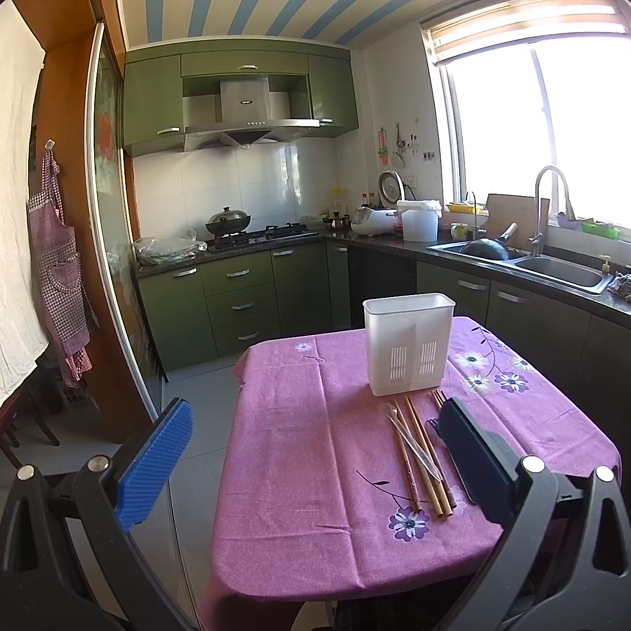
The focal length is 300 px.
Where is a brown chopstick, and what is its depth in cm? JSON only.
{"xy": [438, 485], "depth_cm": 31.1}
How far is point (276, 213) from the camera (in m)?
2.39
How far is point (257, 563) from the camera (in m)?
0.24
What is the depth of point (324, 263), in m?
2.10
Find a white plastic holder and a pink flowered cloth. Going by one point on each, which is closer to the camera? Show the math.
White plastic holder: pixel (408, 329), depth ≈ 44.9 cm
Pink flowered cloth: pixel (308, 522), depth ≈ 29.0 cm
Compare the depths: 29.0 < 44.9
Answer: pink flowered cloth
